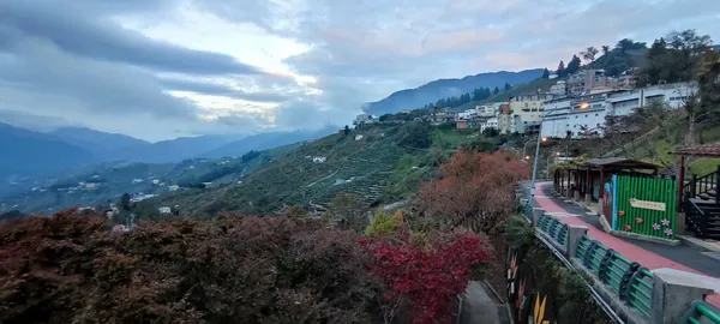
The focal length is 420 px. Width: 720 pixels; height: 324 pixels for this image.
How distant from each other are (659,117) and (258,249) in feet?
150

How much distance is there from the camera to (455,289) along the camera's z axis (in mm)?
11719

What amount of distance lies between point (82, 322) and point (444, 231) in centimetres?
1242

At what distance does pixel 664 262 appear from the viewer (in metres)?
9.62

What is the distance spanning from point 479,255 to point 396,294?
8.86 feet

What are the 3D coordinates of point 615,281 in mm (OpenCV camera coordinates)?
(4176, 1955, 6836)

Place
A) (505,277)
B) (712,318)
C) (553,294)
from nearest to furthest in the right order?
(712,318) → (553,294) → (505,277)

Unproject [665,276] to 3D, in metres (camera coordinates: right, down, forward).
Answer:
(3.84, 1.44, 5.24)

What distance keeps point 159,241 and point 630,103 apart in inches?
2600

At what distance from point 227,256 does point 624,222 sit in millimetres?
11520

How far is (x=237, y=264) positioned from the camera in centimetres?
1064

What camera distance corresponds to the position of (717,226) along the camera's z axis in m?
12.1

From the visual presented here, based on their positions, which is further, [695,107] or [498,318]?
[695,107]

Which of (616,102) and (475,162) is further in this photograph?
(616,102)

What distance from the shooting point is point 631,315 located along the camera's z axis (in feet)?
19.6

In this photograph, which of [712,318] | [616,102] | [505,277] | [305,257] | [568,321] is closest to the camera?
[712,318]

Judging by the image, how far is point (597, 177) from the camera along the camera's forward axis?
21.1 meters

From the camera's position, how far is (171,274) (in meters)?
9.28

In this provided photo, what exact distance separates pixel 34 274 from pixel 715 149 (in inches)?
647

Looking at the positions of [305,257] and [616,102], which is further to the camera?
[616,102]

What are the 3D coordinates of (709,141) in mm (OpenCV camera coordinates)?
(28463, -1709, 33969)

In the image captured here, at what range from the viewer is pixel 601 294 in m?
7.22

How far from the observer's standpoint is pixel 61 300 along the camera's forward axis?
757cm
